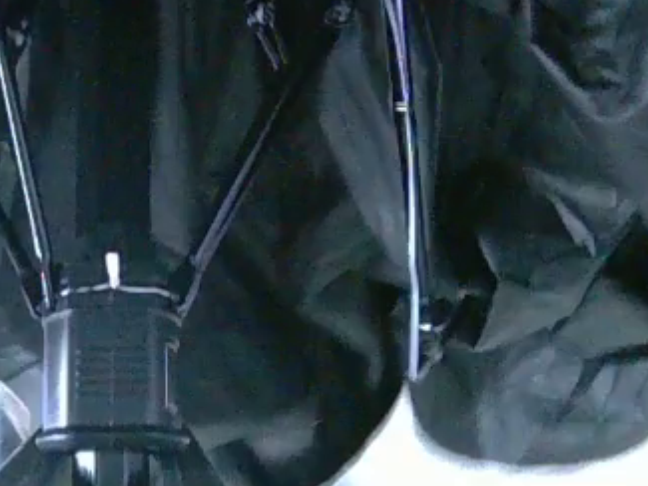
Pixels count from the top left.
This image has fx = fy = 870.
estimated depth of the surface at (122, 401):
12.5 cm
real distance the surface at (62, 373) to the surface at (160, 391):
1.5 cm
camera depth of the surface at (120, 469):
12.1 cm
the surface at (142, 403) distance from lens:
12.6 cm
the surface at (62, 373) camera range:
12.5 cm
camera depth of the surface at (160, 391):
12.8 cm
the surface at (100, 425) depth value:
12.2 cm
